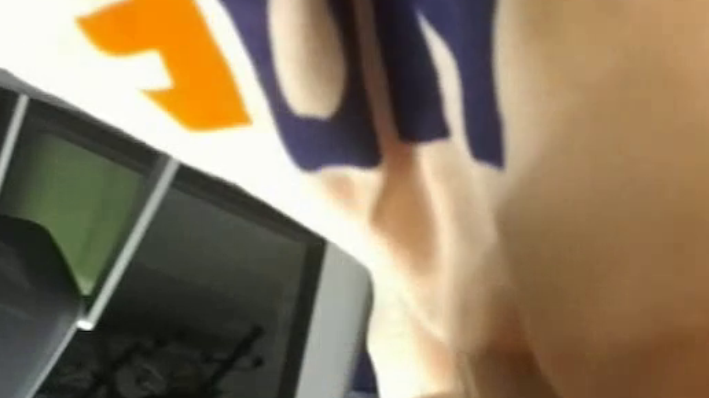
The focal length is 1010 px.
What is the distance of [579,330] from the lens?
119mm

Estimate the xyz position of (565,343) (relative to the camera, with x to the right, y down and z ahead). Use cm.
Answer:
(2.5, 1.7, 12.0)

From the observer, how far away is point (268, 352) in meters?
4.751

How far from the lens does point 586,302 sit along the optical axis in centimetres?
11.8

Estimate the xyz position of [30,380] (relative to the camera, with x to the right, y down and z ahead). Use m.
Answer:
(-0.317, 0.179, 0.978)

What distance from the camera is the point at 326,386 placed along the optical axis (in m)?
3.470

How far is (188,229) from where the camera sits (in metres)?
3.638

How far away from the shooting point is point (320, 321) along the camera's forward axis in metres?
3.530

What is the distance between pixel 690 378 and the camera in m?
0.116

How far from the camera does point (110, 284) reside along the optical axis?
1007 millimetres

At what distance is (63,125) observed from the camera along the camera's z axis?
3.113 metres
